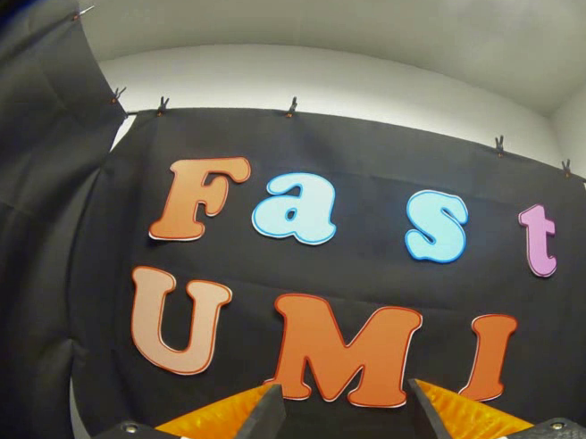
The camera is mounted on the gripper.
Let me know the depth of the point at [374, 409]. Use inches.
18 in
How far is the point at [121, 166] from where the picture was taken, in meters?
0.83 m
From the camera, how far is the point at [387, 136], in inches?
32 in
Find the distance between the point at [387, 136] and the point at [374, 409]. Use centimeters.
84 cm
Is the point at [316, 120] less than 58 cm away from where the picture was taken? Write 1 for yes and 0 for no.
0
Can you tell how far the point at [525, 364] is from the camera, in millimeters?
442 mm
